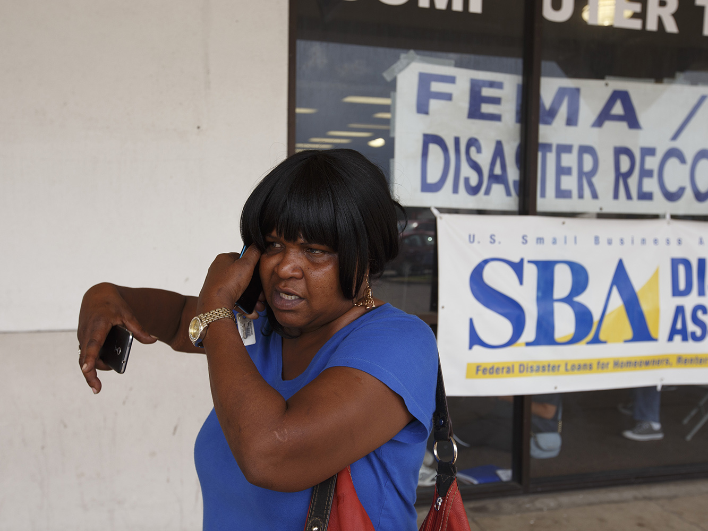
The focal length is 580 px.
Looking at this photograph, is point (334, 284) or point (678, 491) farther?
point (678, 491)

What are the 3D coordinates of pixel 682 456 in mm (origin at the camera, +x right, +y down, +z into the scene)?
(2049, 1192, 3592)

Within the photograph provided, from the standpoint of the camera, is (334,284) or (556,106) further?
(556,106)

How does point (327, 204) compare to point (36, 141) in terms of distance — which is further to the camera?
point (36, 141)

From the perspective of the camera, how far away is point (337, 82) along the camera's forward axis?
9.90 feet

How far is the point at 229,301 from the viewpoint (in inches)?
44.0

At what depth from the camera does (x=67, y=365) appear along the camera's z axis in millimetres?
2704

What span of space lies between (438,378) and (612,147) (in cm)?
268

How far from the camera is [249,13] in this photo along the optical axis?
2810 mm

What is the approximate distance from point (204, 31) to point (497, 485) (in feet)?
9.40

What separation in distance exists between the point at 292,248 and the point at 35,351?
81.8 inches

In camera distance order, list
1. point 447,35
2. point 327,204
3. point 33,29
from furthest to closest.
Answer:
point 447,35 → point 33,29 → point 327,204

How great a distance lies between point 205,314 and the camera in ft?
3.56

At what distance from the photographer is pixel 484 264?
3059mm

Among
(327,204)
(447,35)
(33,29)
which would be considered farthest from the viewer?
(447,35)

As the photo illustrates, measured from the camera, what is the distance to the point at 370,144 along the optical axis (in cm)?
305

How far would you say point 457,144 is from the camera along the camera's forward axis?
10.3ft

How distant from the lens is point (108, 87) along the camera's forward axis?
2690 mm

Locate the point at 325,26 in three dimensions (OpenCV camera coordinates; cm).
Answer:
(-15, -122, 297)

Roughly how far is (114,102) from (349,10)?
1259 millimetres

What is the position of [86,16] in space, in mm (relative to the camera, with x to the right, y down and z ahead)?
(-1221, -1135, 2654)

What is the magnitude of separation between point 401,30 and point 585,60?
1.10 m

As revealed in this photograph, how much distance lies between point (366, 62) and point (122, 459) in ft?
7.63
